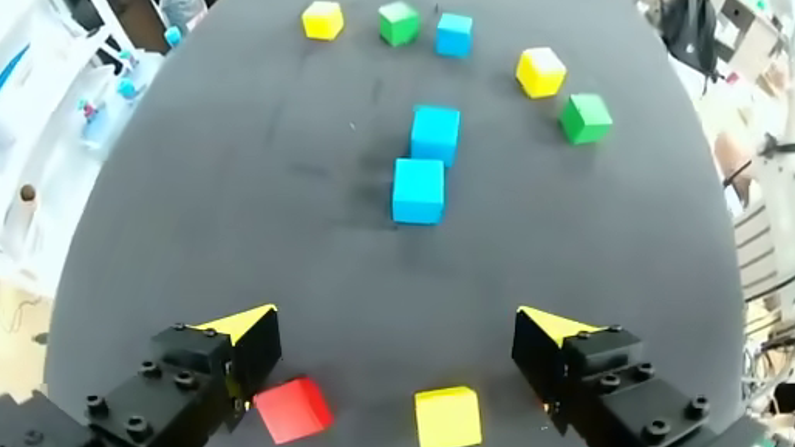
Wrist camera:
[request] check: width of the blue cube at (419, 178) < 1.7 cm? Write 1 for yes and 0 for no.
[reply] 0
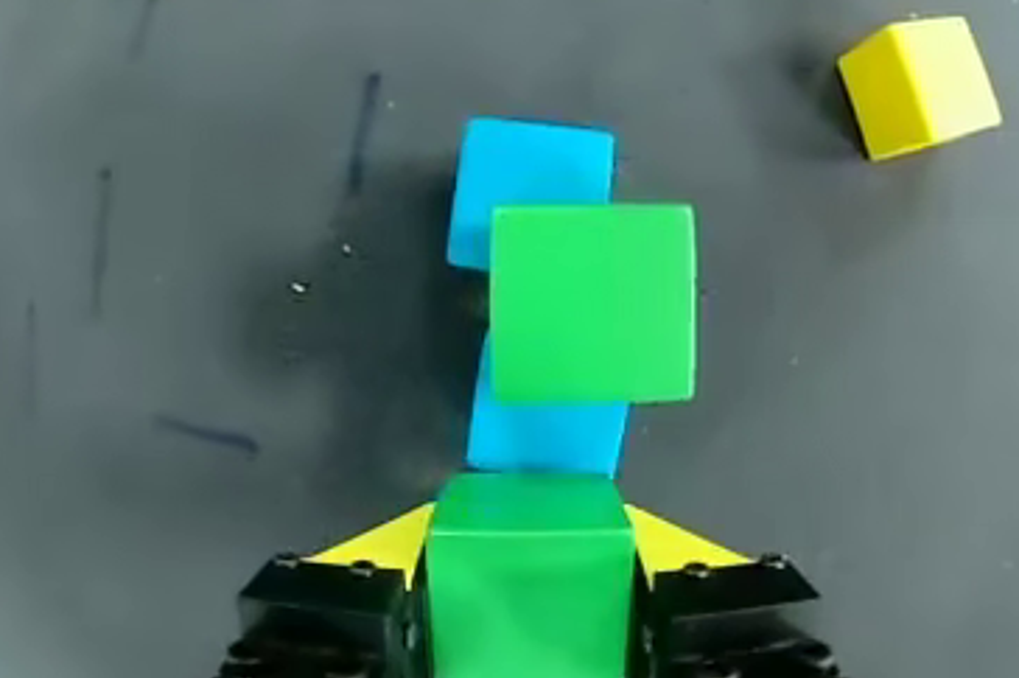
[request] check: width of the green cube at (592, 284) < 6 cm? Write 1 for yes and 0 for no.
[reply] 1
